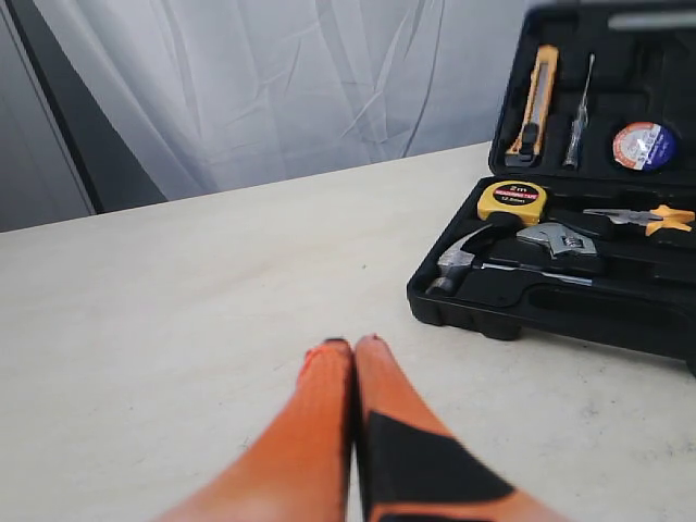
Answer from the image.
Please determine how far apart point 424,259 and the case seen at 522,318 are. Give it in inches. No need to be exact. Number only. 4
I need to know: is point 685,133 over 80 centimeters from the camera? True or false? false
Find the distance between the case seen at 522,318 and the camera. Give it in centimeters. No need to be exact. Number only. 37
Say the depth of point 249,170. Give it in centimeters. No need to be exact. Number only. 81
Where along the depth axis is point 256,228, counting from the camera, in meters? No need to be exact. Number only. 0.60
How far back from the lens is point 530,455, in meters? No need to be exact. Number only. 0.32
